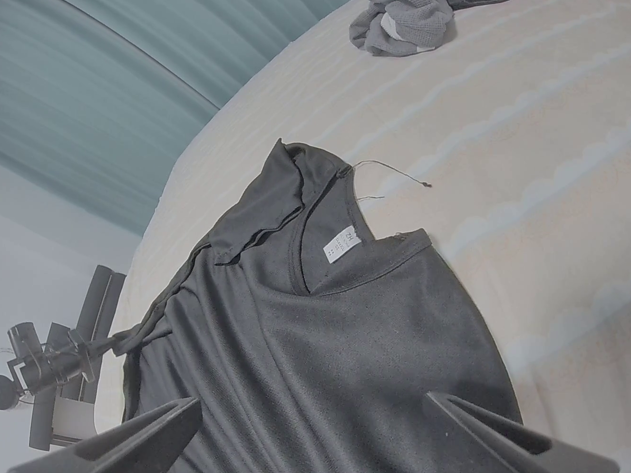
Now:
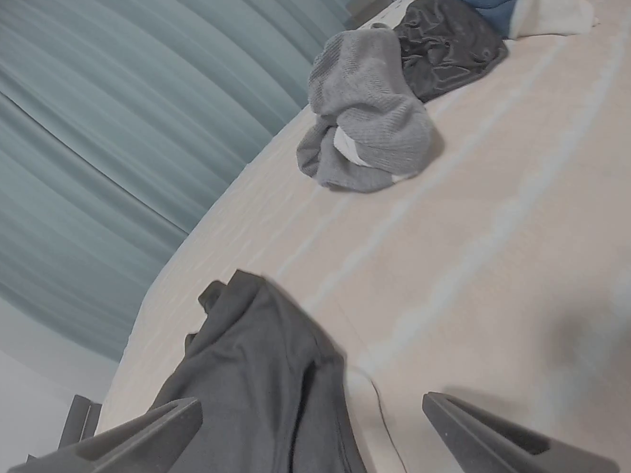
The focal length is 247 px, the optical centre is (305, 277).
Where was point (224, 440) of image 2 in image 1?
[280, 190]
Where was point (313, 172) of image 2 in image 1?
[360, 44]
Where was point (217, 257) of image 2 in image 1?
[266, 108]
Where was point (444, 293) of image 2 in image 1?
[431, 97]
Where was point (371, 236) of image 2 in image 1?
[396, 77]
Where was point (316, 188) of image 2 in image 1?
[362, 54]
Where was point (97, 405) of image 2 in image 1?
[119, 275]
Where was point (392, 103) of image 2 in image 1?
[423, 2]
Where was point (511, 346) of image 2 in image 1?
[458, 114]
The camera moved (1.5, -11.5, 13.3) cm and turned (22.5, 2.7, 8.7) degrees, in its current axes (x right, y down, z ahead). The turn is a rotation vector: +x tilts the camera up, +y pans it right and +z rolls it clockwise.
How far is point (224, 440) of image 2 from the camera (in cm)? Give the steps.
In image 1: (280, 190)
Lens distortion: too large to triangulate
Depth by eye ~ 17.4 cm
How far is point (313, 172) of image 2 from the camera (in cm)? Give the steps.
In image 1: (360, 44)
Lens distortion: too large to triangulate
Depth by eye ~ 34.4 cm
